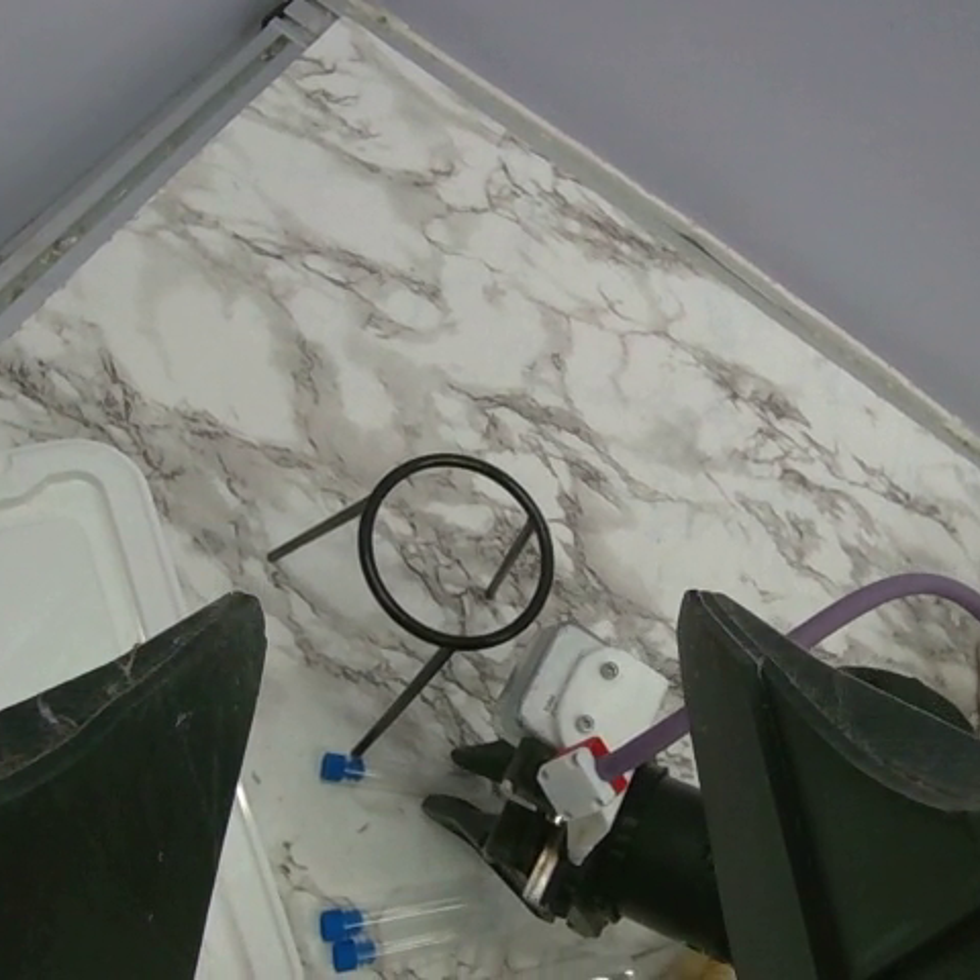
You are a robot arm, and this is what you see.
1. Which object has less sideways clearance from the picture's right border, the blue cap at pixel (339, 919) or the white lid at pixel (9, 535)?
The blue cap.
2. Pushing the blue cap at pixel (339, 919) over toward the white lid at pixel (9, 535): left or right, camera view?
Left.
